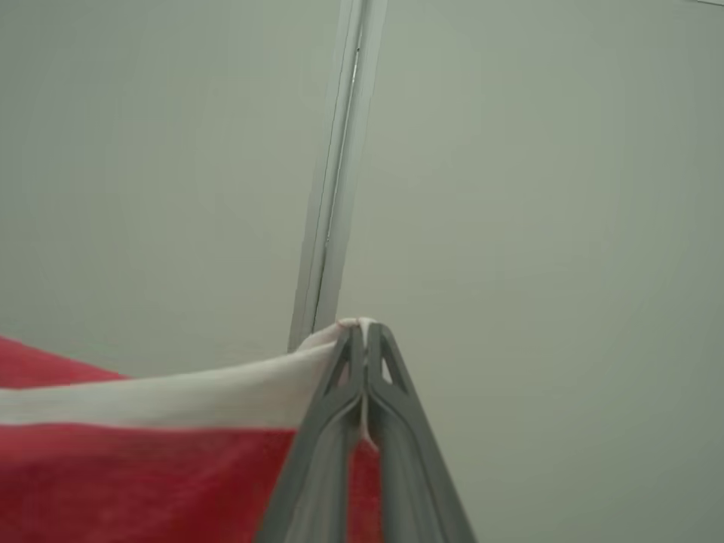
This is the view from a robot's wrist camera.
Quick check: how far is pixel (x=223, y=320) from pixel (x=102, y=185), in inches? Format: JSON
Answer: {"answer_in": 12.1}
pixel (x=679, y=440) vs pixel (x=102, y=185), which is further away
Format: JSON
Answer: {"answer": "pixel (x=102, y=185)"}
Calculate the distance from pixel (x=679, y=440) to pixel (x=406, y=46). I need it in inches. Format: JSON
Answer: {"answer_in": 28.3}
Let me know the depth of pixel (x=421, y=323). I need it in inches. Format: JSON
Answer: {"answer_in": 22.5}
